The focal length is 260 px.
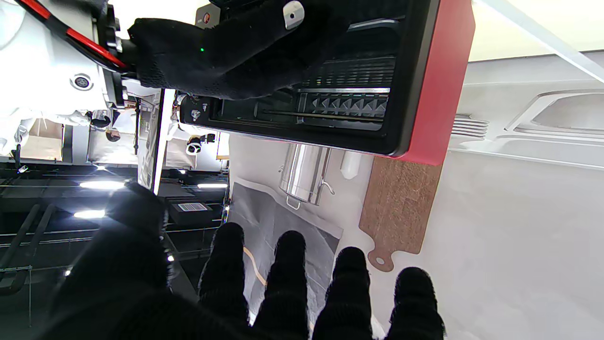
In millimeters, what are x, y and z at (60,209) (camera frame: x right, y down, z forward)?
(-2855, 424, 3180)

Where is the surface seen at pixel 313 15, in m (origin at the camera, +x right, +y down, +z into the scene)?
(0.020, -0.132, 0.212)

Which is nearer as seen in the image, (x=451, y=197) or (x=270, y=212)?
(x=451, y=197)

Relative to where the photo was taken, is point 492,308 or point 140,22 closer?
point 140,22

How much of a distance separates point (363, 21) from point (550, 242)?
0.439 meters

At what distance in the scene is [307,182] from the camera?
2.437 feet

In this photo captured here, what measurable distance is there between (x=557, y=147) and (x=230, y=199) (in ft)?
3.160

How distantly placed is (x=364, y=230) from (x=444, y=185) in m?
0.198

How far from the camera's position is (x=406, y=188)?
537mm

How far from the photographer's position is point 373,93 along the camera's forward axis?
37.9cm

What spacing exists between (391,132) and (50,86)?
0.238m

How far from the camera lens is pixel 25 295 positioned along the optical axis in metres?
2.466

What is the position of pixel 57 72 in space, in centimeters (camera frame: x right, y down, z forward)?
(-15.0, -6.6, 16.4)

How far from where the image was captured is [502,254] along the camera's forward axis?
1.389ft

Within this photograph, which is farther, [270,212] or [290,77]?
[270,212]

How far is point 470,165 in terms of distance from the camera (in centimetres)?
46.0

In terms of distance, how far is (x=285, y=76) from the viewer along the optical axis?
21.6cm

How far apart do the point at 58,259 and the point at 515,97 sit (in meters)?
3.953

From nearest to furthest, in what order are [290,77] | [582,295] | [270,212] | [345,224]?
[290,77] < [582,295] < [345,224] < [270,212]

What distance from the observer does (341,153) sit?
26.13 inches

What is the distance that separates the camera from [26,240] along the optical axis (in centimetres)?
274.7

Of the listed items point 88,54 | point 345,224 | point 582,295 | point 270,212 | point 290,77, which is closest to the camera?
point 88,54

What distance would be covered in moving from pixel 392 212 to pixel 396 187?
0.180ft
